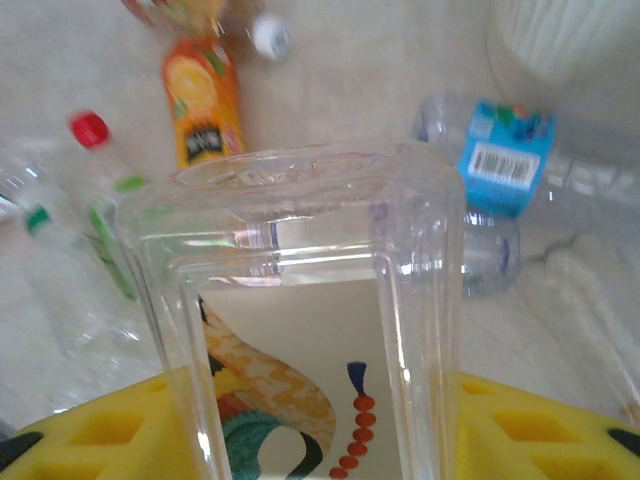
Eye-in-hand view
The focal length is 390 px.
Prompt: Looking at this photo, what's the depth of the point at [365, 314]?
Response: 2.7 inches.

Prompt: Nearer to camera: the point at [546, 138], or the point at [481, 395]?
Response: The point at [481, 395].

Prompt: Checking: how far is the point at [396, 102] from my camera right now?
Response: 13.2 inches.

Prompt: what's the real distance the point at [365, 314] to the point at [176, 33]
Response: 15.5 inches.

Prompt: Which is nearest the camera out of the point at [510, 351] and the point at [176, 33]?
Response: The point at [510, 351].

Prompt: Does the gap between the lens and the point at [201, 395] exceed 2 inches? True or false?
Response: True.

